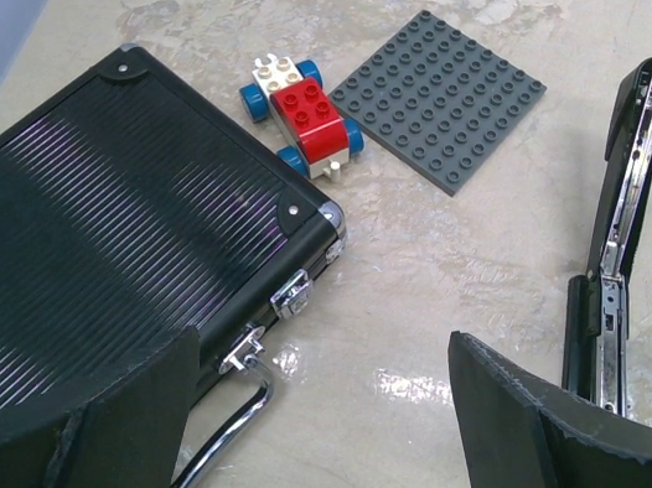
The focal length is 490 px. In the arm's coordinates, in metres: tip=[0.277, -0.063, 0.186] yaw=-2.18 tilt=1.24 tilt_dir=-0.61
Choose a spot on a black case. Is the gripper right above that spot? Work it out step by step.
Black case: pixel (125, 221)
Going straight down, the gripper lands at: (335, 405)
Error right in the image: about -0.122 m
Error up in the image: about 0.096 m
Image right, in the arm's axes = (cos(yaw), sin(yaw)) = (cos(-2.18), sin(-2.18)) = (-0.572, -0.820)
Image up, in the arm's axes = (-sin(yaw), cos(yaw)) = (0.820, -0.572)
Move = error right * image right + error up * image up = -0.122 * (-0.572, -0.820) + 0.096 * (0.820, -0.572) = (0.149, 0.045) m
Goal = tip + move = (0.277, -0.063) + (0.149, 0.045) = (0.426, -0.018) m
Length of the move = sqrt(0.149^2 + 0.045^2) = 0.156 m
Lined up (within 0.02 m)? 0.156 >= 0.02, so no
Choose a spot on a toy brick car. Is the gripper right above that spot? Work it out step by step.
Toy brick car: pixel (285, 91)
Going straight down, the gripper lands at: (335, 405)
Error right in the image: about -0.035 m
Error up in the image: about 0.205 m
Image right, in the arm's axes = (cos(yaw), sin(yaw)) = (cos(-2.18), sin(-2.18)) = (-0.572, -0.820)
Image up, in the arm's axes = (-sin(yaw), cos(yaw)) = (0.820, -0.572)
Move = error right * image right + error up * image up = -0.035 * (-0.572, -0.820) + 0.205 * (0.820, -0.572) = (0.188, -0.089) m
Goal = tip + move = (0.277, -0.063) + (0.188, -0.089) = (0.465, -0.152) m
Length of the move = sqrt(0.188^2 + (-0.089)^2) = 0.208 m
Lined up (within 0.02 m)? 0.208 >= 0.02, so no
